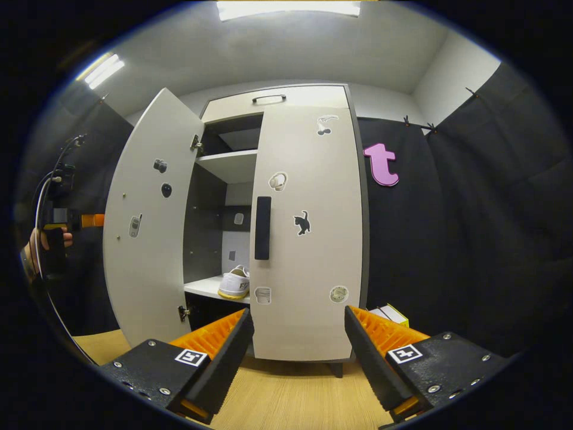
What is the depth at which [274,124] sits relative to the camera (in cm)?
49.3

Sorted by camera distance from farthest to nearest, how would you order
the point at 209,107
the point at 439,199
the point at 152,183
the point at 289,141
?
the point at 439,199, the point at 209,107, the point at 289,141, the point at 152,183

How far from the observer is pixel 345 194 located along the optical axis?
420mm

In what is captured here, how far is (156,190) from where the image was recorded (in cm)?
39.5

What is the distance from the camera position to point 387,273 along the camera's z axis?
30.61 inches

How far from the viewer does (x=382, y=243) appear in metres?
0.82

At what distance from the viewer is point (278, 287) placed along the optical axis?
0.40m

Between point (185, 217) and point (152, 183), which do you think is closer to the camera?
point (152, 183)

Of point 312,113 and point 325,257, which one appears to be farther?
point 312,113

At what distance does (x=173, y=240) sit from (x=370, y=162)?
38.78 inches

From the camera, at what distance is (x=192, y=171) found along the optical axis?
56.1cm

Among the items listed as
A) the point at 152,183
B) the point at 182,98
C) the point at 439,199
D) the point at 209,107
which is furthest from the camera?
the point at 182,98

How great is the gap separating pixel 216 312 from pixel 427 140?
1.59m

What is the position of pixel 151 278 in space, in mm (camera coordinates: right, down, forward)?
(-336, 172, 360)

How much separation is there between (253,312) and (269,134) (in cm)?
52.4

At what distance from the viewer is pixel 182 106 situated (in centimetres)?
42.9

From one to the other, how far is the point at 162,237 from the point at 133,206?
0.434 feet

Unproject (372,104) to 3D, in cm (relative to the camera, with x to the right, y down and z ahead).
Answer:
(92.2, -140.1, 161.1)

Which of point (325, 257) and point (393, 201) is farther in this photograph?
point (393, 201)

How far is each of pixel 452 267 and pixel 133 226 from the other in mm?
1250

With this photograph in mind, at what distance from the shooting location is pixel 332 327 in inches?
14.15

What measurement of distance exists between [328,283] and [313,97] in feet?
2.08

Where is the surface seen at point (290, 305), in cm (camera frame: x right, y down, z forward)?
(0.8, 23.1, 38.4)
